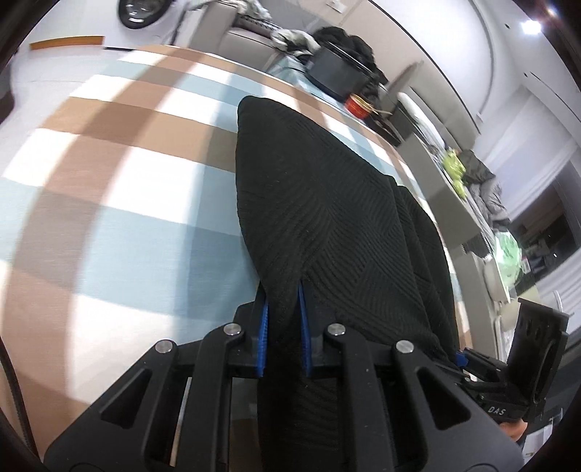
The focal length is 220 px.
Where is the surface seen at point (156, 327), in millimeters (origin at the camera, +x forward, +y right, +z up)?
(115, -80, -61)

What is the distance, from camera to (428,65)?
177.1 centimetres

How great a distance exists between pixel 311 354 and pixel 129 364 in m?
0.113

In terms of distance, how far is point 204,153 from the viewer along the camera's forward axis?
209 millimetres

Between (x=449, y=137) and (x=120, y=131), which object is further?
(x=449, y=137)

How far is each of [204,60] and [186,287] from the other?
0.433 m

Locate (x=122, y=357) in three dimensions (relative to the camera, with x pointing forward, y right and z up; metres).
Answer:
(0.092, -0.097, -0.077)

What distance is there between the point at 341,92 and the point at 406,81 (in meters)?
1.994

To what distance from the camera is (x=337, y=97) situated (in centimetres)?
91.5

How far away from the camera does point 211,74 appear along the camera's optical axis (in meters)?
0.308

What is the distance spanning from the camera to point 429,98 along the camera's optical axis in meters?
2.167

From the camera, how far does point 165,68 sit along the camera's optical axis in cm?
25.8

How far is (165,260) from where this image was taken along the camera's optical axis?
14.0 cm

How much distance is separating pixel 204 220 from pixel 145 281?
69 millimetres

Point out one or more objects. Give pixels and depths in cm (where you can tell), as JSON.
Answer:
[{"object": "red bowl", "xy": [358, 105], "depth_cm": 88.1}, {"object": "black ribbed knit garment", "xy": [326, 217]}, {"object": "black pot", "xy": [337, 73], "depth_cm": 82.1}, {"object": "checked tablecloth", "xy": [127, 181], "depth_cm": 14.9}]

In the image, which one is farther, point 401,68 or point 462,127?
point 462,127

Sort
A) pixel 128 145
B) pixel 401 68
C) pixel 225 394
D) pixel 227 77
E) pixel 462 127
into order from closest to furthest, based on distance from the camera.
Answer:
pixel 225 394
pixel 128 145
pixel 227 77
pixel 401 68
pixel 462 127

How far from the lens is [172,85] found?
0.242 metres
